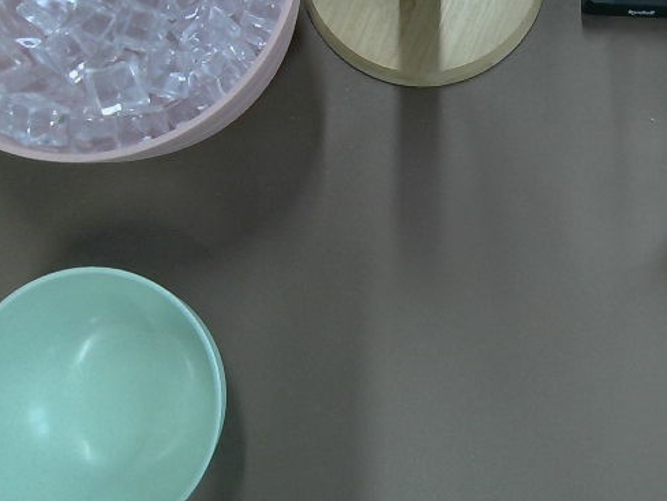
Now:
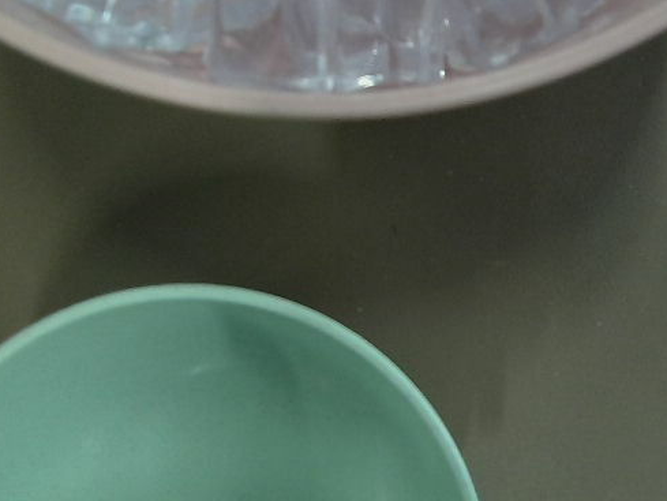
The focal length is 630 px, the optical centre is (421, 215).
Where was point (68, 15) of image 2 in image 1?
[15, 135]
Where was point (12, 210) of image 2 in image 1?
[0, 234]
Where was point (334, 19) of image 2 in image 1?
[120, 127]
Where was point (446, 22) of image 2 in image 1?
[164, 124]
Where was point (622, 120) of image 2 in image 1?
[302, 160]
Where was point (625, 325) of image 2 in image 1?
[312, 262]
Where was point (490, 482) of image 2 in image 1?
[249, 350]
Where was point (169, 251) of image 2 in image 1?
[79, 247]
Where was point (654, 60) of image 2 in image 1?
[315, 129]
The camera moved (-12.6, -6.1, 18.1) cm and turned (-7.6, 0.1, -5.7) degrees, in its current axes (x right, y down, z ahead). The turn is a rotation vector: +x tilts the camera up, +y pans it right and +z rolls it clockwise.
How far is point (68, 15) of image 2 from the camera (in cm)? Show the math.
Match in image 1: (15, 135)
Lens distortion: small
Without the rotation = (15, 135) rotated by (7.6, -0.1, 5.7) degrees = (15, 6)
Parallax in x = 15 - 68 = -53 px
Pixels from centre = 15 - 421 = -406 px
Depth = (focal length · move right - pixels from centre · move ahead) / parallax = (630 · (-12.6) - (-406) · 18.1) / (-53) = (-7938 - (-7348.6)) / (-53) = -589.4 / (-53) = 11.1 cm
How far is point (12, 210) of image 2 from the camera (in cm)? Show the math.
Match in image 1: (0, 234)
Lens distortion: small
Without the rotation = (0, 234) rotated by (7.6, -0.1, 5.7) degrees = (-1, 108)
Parallax in y = 108 - 210 = -102 px
Pixels from centre = 108 - 215 = -107 px
Depth = (focal length · move down - pixels from centre · move ahead) / parallax = (630 · (-6.1) - (-107) · 18.1) / (-102) = (-3843 - (-1936.7)) / (-102) = -1906.3 / (-102) = 18.7 cm
